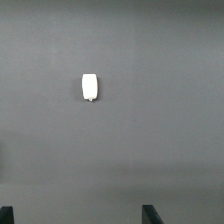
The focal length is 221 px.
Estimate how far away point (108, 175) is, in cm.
63.0
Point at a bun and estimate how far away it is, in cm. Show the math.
Location: (89, 86)
Endpoints: (89, 73), (89, 101)
Apparent span = 101 - 73 = 28 px
True span ≈ 6.9 cm
Depth = focal length * true span / apparent span = 221 * 6.9 / 28 = 54.5 cm
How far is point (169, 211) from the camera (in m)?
0.64
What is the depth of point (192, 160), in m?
0.62
